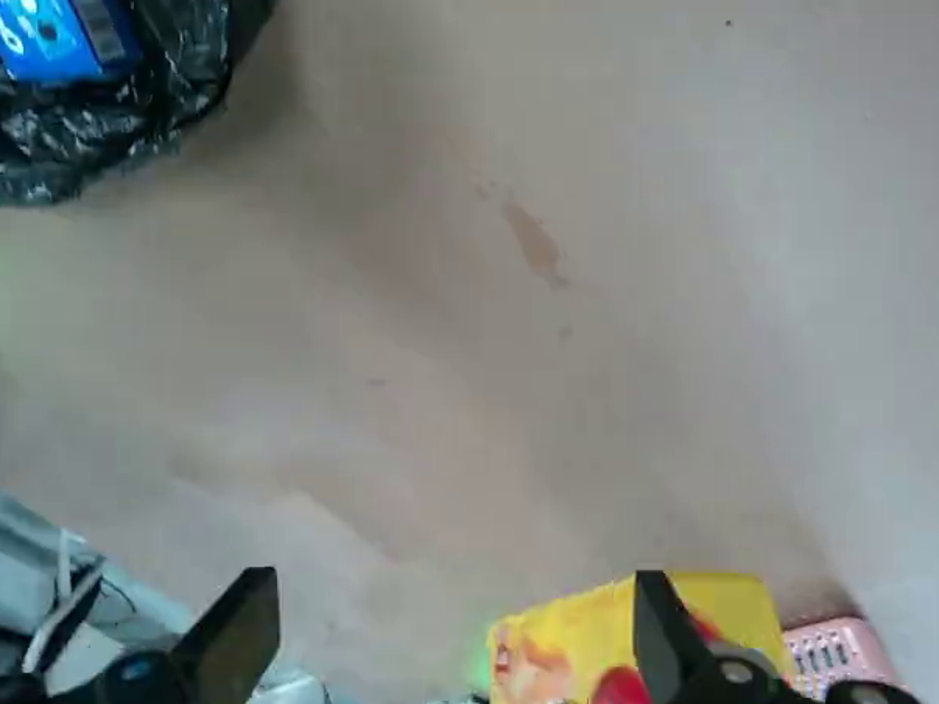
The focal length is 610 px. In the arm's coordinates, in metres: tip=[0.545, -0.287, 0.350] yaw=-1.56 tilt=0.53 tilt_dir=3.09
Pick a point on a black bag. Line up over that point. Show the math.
Black bag: pixel (58, 136)
Spot straight below the gripper: (503, 155)
Offset right in the picture ≈ -0.293 m
Offset up in the picture ≈ 0.027 m
Picture right, in the arm's axes = (cos(yaw), sin(yaw)) = (cos(-1.56), sin(-1.56)) = (0.011, -1.000)
Picture up, in the arm's axes = (-sin(yaw), cos(yaw)) = (1.000, 0.011)
Move = offset right × picture right + offset up × picture up = -0.293 × (0.011, -1.000) + 0.027 × (1.000, 0.011) = (0.024, 0.293) m
New position = tip + move = (0.545, -0.287) + (0.024, 0.293) = (0.569, 0.006) m
Length of the move = √(0.024² + 0.293²) = 0.294 m
Lined up already (within 0.02 m)? 0.294 ≥ 0.02, so no
